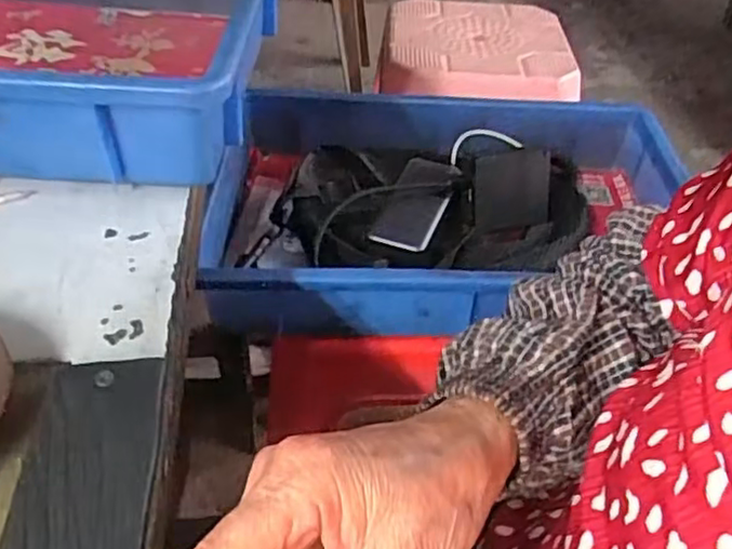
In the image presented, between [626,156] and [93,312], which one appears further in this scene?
[626,156]

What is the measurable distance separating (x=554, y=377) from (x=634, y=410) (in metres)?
0.035

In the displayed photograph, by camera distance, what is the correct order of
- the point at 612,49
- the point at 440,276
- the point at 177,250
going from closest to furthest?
the point at 177,250
the point at 440,276
the point at 612,49

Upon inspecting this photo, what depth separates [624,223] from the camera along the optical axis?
384 mm

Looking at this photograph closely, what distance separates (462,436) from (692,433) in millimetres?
79

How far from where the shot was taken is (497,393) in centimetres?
27.2

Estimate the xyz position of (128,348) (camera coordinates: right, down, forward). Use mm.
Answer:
(-113, 35, 343)

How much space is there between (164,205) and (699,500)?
12.96 inches

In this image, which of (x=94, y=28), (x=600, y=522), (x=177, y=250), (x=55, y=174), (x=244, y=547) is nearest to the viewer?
(x=244, y=547)

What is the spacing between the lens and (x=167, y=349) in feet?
1.135

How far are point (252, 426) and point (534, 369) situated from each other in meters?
0.851

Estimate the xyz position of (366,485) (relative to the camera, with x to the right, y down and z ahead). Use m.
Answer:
(0.000, 0.066, 0.220)

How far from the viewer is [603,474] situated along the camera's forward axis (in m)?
0.284

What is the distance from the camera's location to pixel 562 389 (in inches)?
11.49

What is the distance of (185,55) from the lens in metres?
0.578

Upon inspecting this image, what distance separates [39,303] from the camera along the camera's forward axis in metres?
0.368

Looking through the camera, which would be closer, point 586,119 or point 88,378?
point 88,378

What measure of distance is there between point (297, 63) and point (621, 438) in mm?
1995

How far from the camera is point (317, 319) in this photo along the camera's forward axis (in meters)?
0.568

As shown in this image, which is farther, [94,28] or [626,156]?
[626,156]

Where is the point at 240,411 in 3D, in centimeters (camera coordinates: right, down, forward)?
(-18.7, 20.5, 107.2)

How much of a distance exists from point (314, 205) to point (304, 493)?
45.7 cm

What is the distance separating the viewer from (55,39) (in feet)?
1.932
